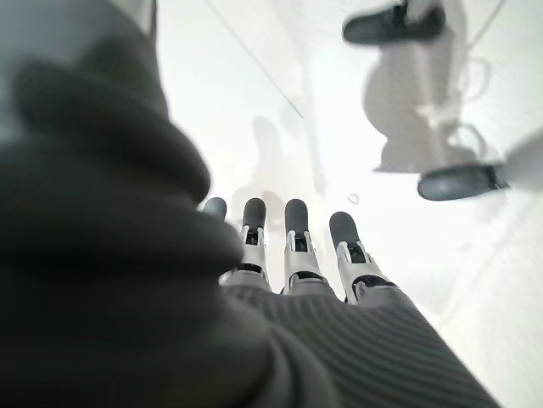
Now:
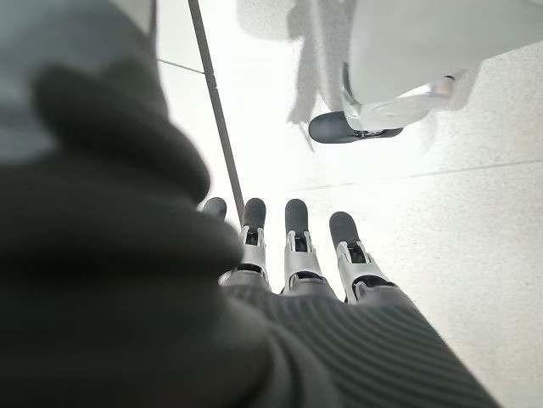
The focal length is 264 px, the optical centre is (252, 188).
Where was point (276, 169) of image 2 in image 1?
[394, 234]
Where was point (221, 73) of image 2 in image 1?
[328, 126]
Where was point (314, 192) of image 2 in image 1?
[452, 269]
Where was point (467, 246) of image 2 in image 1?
out of view
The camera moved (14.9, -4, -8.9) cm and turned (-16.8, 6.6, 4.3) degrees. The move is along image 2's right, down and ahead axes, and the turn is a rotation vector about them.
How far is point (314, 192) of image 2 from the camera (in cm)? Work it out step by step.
Same point in image 1: (452, 269)
Lens distortion: too large to triangulate
Depth by eye ≈ 61.0 cm
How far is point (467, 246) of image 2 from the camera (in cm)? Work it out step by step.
Same point in image 1: out of view, so can't triangulate
Depth by eye ≈ 56.6 cm
